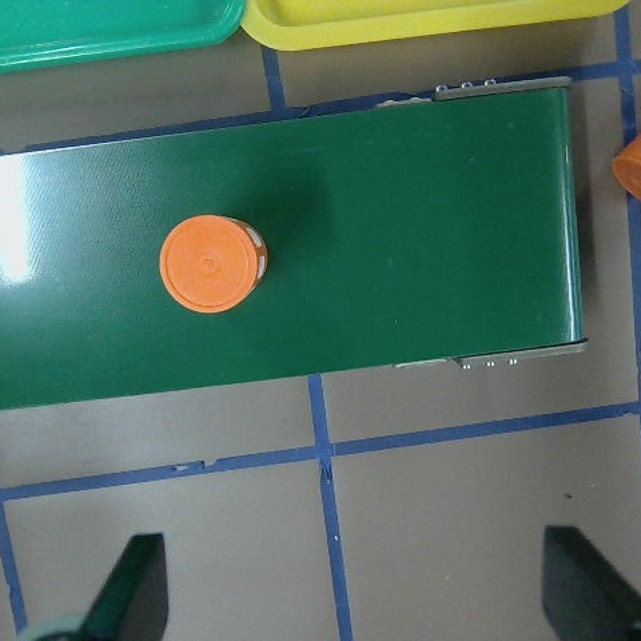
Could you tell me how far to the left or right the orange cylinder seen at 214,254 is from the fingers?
Left: 0.055 metres.

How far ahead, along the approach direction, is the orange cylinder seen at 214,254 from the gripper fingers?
~0.145 metres.

